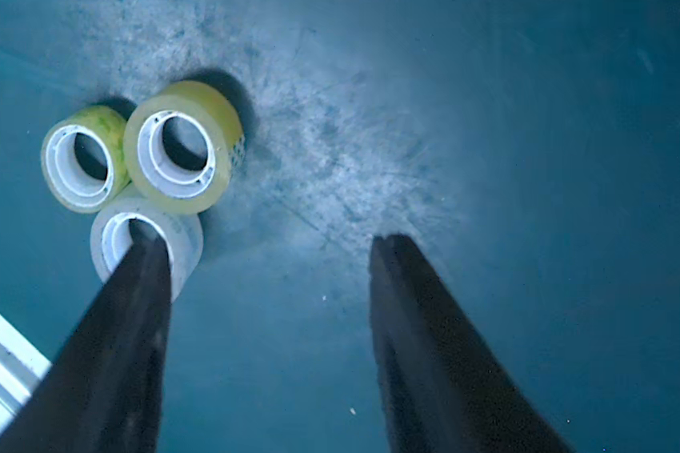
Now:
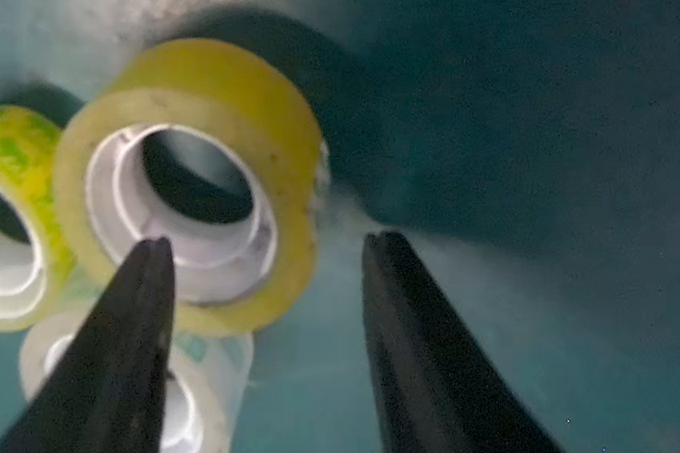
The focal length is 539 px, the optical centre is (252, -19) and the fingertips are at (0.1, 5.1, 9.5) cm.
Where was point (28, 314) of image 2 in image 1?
[99, 204]
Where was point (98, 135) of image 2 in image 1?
[146, 116]
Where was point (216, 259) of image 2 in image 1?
[187, 180]
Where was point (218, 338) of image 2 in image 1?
[181, 215]
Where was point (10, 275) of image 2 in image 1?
[93, 186]
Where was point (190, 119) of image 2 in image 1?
[187, 112]
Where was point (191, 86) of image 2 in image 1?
[189, 97]
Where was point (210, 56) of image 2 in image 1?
[199, 87]
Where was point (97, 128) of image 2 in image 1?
[146, 112]
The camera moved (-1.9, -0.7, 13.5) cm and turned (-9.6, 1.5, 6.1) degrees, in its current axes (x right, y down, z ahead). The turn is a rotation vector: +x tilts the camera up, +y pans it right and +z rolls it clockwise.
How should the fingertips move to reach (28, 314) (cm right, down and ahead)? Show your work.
In image 1: (99, 204)
Lens distortion: small
Without the rotation = (99, 204) rotated by (9.6, -1.5, -6.1) degrees = (111, 120)
Disparity in y = 120 - 314 = -194 px
Pixels from centre = 120 - (-19) = 139 px
Depth = (focal length * move down - pixels from centre * move ahead) / disparity = (539 * (-0.7) - 139 * 13.5) / (-194) = (-377.3 - 1876.5) / (-194) = -2253.8 / (-194) = 11.6 cm
Right of the camera ~ -4.8 cm
Down from the camera ~ 6.7 cm
Offset = (right, down, depth) - fingertips = (-4.8, 6.7, 11.6) - (0.1, 5.1, 9.5) = (-4.9, 1.6, 2.1) cm
Between the fingers? no
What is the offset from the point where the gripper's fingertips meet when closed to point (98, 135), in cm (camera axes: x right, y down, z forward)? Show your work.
In image 1: (146, 116)
Lens distortion: small, but non-square pixels can throw off triangulation
Depth ~ 9.3 cm
Right of the camera ~ -2.7 cm
Down from the camera ~ 2.5 cm
Offset = (right, down, depth) - fingertips = (-2.7, 2.5, 9.3) - (0.1, 5.1, 9.5) = (-2.8, -2.6, -0.2) cm
Between the fingers? no
